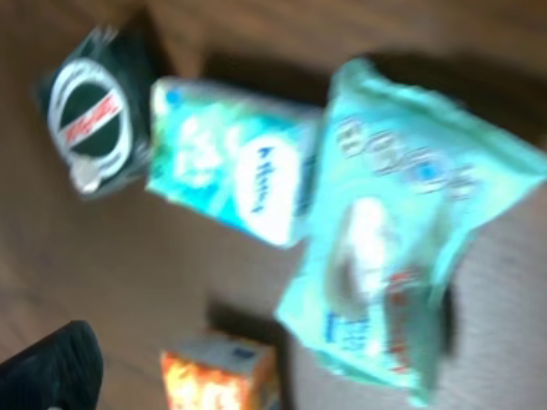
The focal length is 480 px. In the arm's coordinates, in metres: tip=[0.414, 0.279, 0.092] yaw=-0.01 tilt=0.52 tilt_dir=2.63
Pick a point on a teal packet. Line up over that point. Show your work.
Teal packet: pixel (423, 170)
Where the gripper would land: (426, 243)
Gap right in the picture ≈ -0.001 m
Gap up in the picture ≈ 0.026 m
Picture right, in the arm's axes = (cos(yaw), sin(yaw)) = (cos(-0.01), sin(-0.01)) = (1.000, -0.010)
Picture up, in the arm's axes = (-sin(yaw), cos(yaw)) = (0.010, 1.000)
Move = gap right · picture right + gap up · picture up = -0.001 · (1.000, -0.010) + 0.026 · (0.010, 1.000) = (-0.001, 0.026) m
Goal = tip + move = (0.414, 0.279) + (-0.001, 0.026) = (0.413, 0.305) m
Distance to move = √((-0.001)² + 0.026²) = 0.026 m
Lined up before moving (within 0.02 m)? 0.026 ≥ 0.02, so no
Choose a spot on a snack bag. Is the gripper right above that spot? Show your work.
Snack bag: pixel (220, 369)
Where the gripper would land: (426, 243)
Gap right in the picture ≈ -0.092 m
Gap up in the picture ≈ -0.075 m
Picture right, in the arm's axes = (cos(yaw), sin(yaw)) = (cos(-0.01), sin(-0.01)) = (1.000, -0.010)
Picture up, in the arm's axes = (-sin(yaw), cos(yaw)) = (0.010, 1.000)
Move = gap right · picture right + gap up · picture up = -0.092 · (1.000, -0.010) + (-0.075) · (0.010, 1.000) = (-0.093, -0.074) m
Goal = tip + move = (0.414, 0.279) + (-0.093, -0.074) = (0.321, 0.205) m
Distance to move = √((-0.093)² + (-0.074)²) = 0.119 m
Lined up (within 0.02 m)? 0.119 ≥ 0.02, so no
